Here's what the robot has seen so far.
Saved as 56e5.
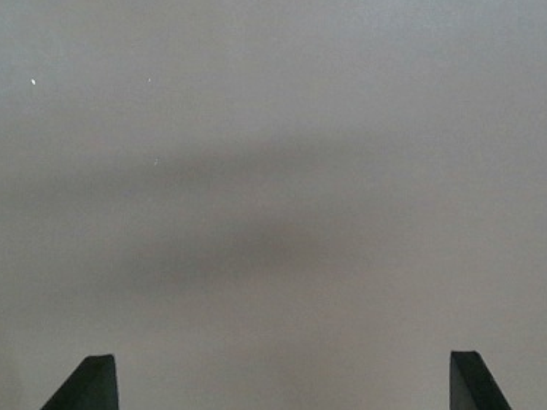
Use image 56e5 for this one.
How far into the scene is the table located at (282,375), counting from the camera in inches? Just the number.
25
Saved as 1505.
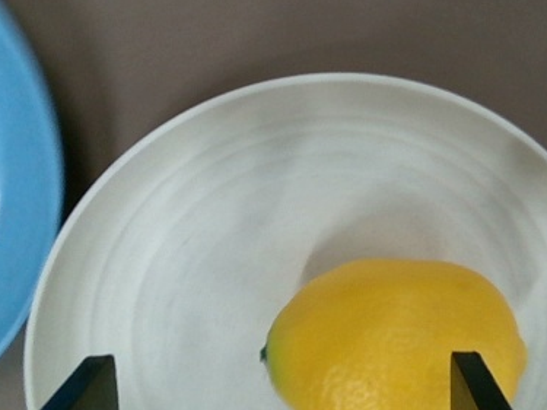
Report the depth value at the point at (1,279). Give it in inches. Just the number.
9
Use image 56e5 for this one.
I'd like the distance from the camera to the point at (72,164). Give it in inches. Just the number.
23
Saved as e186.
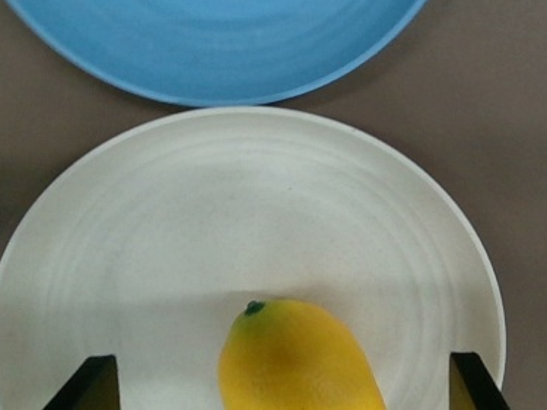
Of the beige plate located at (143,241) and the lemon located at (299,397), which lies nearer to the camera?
lemon
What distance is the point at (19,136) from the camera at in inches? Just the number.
10
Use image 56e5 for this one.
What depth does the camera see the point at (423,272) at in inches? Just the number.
22
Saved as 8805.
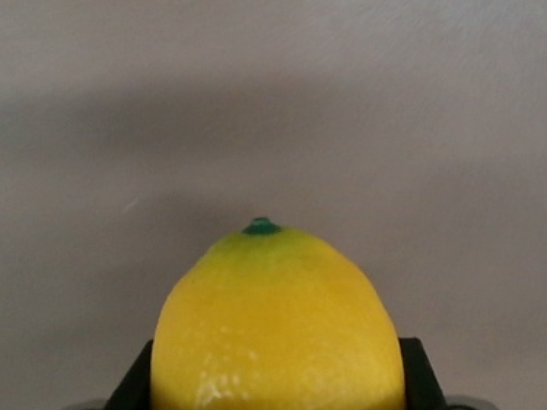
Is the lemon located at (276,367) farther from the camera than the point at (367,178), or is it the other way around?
point at (367,178)
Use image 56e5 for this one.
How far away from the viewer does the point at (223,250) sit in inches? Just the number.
23
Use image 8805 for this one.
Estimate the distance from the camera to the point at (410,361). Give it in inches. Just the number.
6
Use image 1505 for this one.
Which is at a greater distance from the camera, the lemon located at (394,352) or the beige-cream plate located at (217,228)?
beige-cream plate
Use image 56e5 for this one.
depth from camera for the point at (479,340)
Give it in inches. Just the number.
23
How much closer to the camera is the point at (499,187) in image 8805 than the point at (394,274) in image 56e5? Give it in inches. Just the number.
14
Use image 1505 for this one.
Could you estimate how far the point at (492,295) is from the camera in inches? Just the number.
7
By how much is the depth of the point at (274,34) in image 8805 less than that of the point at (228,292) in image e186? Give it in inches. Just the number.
2
